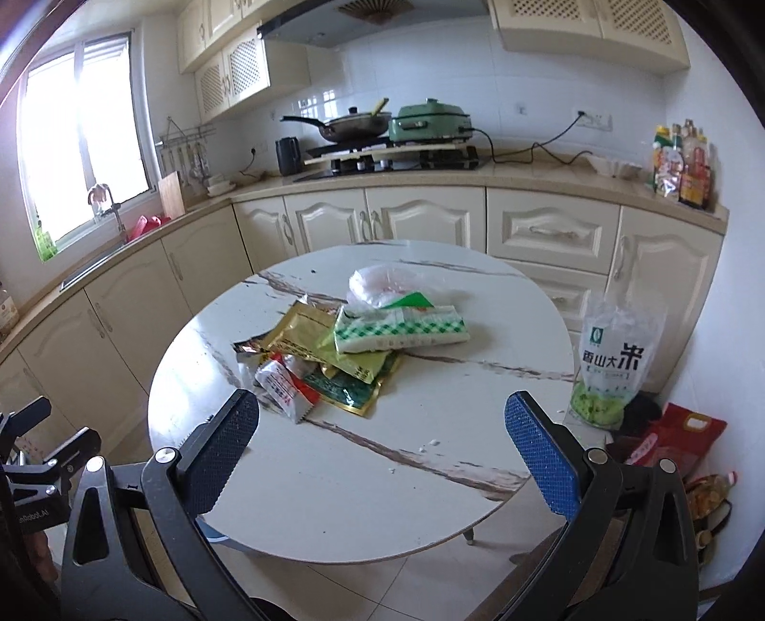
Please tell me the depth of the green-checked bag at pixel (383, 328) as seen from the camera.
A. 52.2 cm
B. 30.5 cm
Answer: B
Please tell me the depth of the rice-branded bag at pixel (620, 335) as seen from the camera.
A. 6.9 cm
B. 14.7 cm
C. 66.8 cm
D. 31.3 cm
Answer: C
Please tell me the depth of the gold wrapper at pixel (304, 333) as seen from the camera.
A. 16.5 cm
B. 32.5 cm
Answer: B
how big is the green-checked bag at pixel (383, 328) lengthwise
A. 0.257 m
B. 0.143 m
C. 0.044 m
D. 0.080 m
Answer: B
